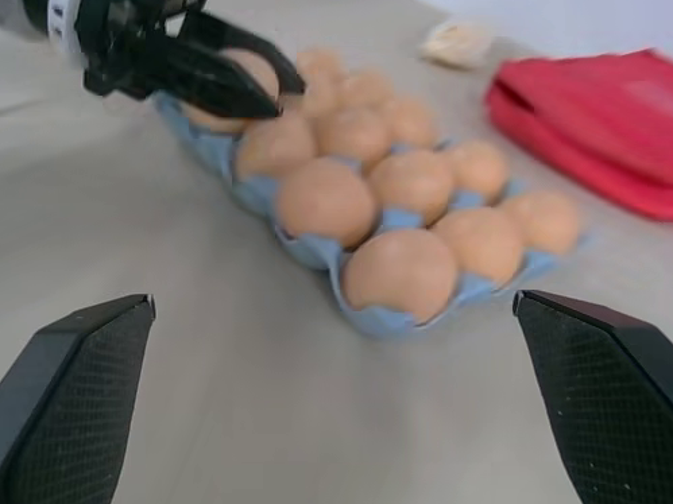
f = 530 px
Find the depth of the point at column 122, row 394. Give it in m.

0.085

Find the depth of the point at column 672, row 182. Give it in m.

0.388

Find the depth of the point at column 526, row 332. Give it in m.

0.105

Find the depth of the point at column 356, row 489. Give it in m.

0.170

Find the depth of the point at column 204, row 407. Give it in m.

0.183

